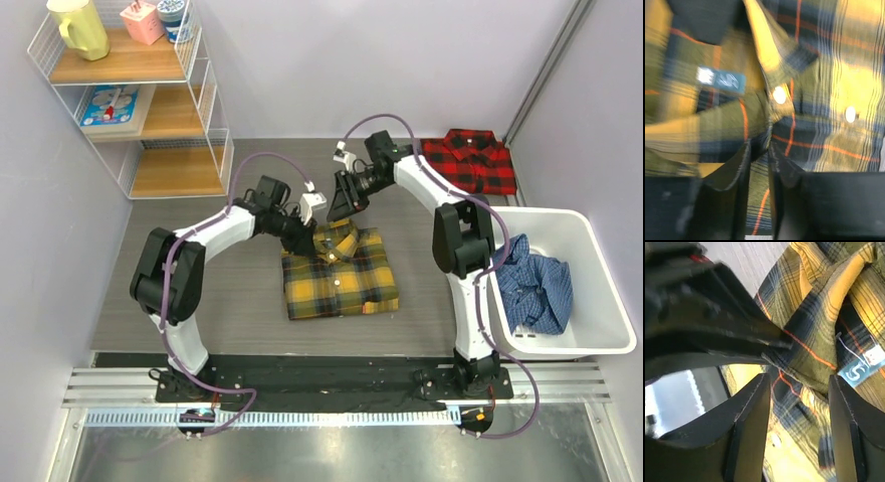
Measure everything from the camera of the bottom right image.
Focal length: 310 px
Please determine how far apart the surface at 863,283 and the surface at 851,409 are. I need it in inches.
5.2in
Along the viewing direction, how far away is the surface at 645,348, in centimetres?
17.5cm
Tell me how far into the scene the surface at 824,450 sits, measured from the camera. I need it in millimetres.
241mm
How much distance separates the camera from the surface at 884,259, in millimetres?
185mm
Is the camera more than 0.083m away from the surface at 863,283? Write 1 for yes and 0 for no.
1
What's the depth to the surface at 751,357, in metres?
0.225m
